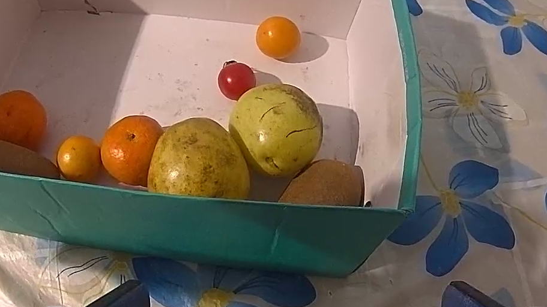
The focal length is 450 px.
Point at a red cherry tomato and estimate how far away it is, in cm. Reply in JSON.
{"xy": [235, 77], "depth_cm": 30.4}
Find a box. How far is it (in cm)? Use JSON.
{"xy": [108, 12], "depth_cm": 34.2}
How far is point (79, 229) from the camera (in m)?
0.22
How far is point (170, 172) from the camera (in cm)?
23.0
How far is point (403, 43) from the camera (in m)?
0.23
